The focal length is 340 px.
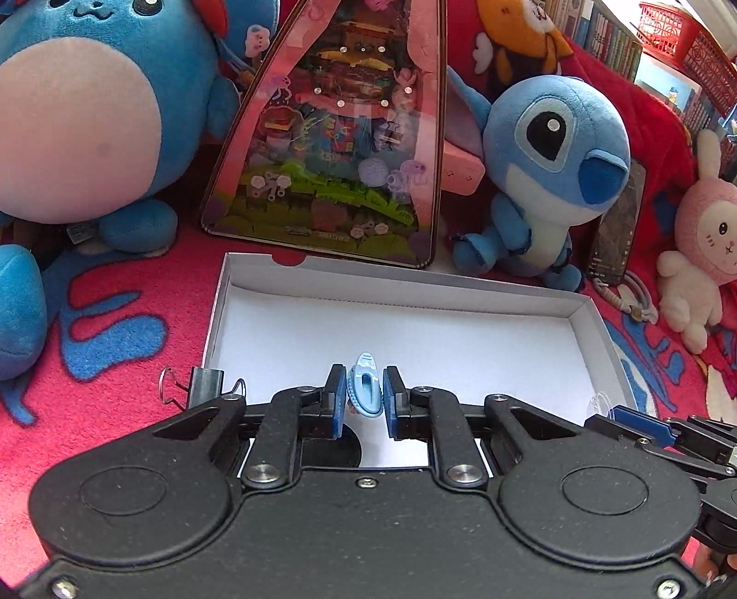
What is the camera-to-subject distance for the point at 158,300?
0.188 metres

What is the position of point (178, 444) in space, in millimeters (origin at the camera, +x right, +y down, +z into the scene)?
(-42, 35, 63)

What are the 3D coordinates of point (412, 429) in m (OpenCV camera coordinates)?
(0.014, 0.044, 0.101)

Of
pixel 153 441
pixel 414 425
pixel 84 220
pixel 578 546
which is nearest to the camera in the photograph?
pixel 578 546

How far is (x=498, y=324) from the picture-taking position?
10.00 inches

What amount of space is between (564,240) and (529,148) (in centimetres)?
11.0

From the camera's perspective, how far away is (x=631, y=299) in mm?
349

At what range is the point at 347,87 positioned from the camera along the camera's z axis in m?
0.180

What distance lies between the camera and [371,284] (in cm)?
22.0

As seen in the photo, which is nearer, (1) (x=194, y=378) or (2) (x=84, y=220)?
(1) (x=194, y=378)

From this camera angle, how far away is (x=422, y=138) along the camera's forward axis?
19.9cm

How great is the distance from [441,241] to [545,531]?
25.0cm

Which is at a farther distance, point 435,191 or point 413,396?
point 435,191

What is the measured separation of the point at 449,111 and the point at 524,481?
26.2 centimetres

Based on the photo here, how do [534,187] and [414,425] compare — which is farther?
[534,187]

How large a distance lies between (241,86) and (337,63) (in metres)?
0.065

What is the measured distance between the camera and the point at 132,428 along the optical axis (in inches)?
5.41

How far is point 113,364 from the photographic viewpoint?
0.502 feet

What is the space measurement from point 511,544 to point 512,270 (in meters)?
0.270

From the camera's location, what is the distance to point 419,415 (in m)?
0.101

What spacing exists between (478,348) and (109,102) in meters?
0.277

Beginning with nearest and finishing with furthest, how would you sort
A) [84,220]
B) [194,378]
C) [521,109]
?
[194,378] < [84,220] < [521,109]

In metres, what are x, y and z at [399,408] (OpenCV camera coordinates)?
(0.011, 0.038, 0.106)
